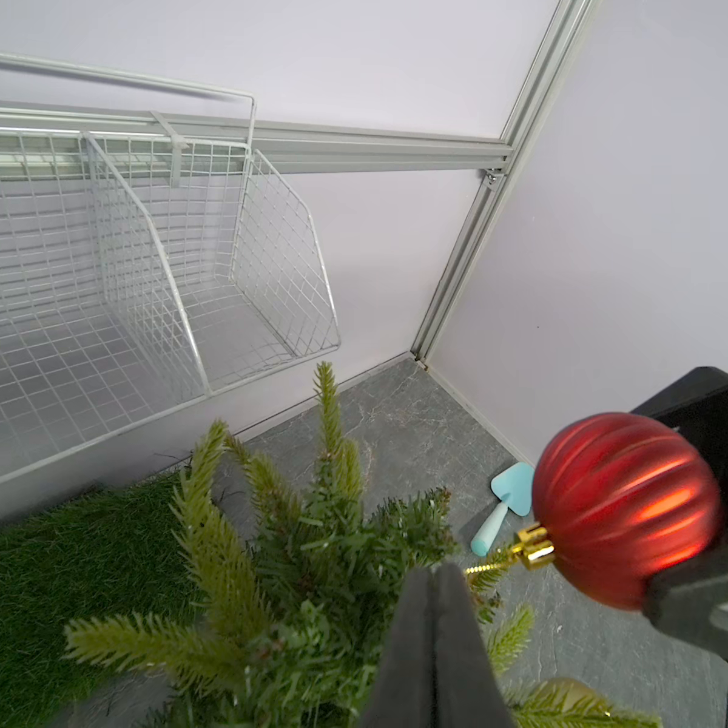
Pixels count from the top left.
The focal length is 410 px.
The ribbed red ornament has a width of 5.1 centimetres.
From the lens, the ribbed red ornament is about 11.0 centimetres away.
